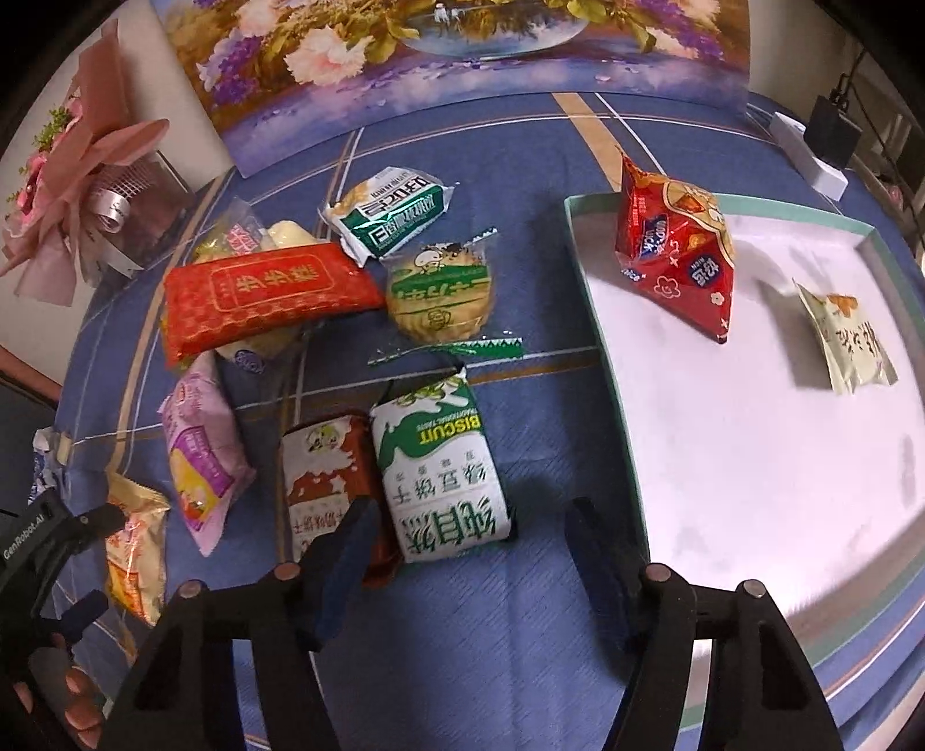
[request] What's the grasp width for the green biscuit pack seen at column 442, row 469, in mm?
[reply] 40 mm
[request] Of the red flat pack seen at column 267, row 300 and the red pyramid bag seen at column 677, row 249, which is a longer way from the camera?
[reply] the red flat pack
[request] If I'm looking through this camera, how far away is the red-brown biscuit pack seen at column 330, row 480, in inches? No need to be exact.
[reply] 5 in
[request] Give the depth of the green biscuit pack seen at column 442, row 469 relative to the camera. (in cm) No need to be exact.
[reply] 12 cm
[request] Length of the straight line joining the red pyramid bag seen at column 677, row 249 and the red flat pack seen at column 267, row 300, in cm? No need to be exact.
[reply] 17 cm
